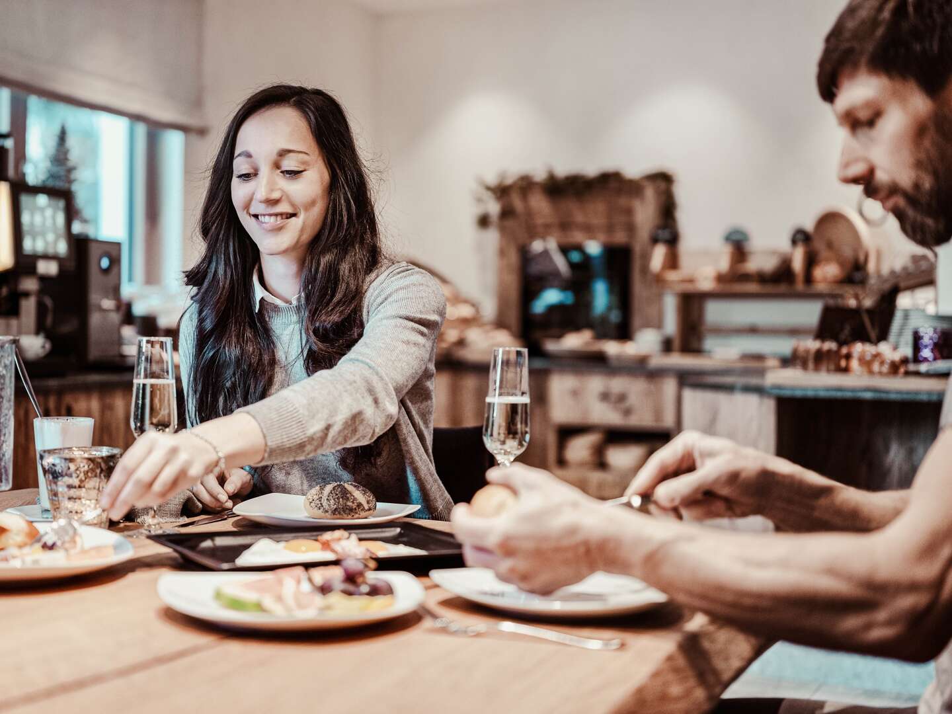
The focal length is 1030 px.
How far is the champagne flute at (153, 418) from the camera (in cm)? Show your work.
Opposite edges: (151, 336), (156, 528)
Real span ≈ 26.5 cm
Span in pixels = √((156 - 151)² + (528 - 336)²) = 192 px
Distance = focal length × real span / span in pixels = 1030 × 26.5 / 192 = 142.2 cm
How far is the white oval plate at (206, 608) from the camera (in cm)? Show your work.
Opposite edges: (162, 603), (424, 601)
Real span ≈ 25.7 cm
Span in pixels = √((424 - 162)² + (603 - 601)²) = 262 px
Distance = focal length × real span / span in pixels = 1030 × 25.7 / 262 = 101.0 cm
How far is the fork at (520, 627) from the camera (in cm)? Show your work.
Opposite edges: (419, 612), (620, 647)
Real span ≈ 20.1 cm
Span in pixels = √((620 - 419)² + (647 - 612)²) = 204 px
Distance = focal length × real span / span in pixels = 1030 × 20.1 / 204 = 101.5 cm
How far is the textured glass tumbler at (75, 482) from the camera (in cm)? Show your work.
Opposite edges: (38, 456), (121, 456)
Real span ≈ 10.6 cm
Span in pixels = 121 - 38 = 83 px
Distance = focal length × real span / span in pixels = 1030 × 10.6 / 83 = 131.5 cm
